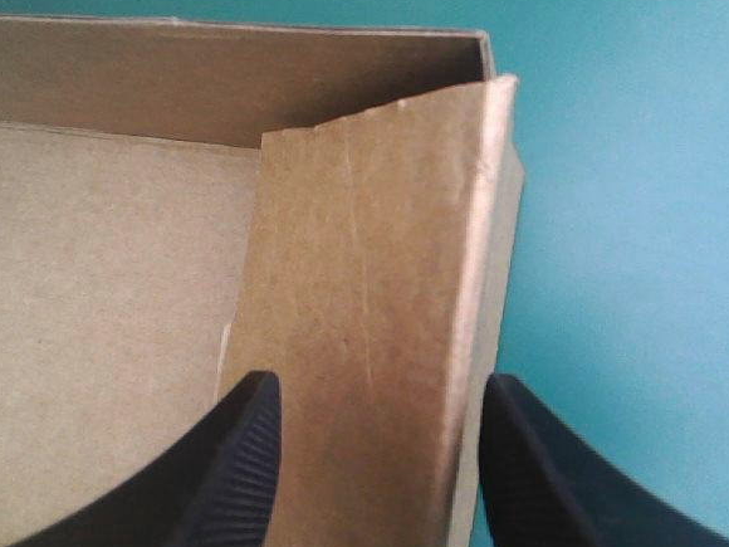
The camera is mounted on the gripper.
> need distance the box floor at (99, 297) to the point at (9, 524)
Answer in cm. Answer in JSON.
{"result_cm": 9.6}
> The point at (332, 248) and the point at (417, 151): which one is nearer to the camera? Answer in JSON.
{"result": "point at (417, 151)"}
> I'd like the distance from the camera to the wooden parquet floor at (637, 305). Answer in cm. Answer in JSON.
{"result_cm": null}
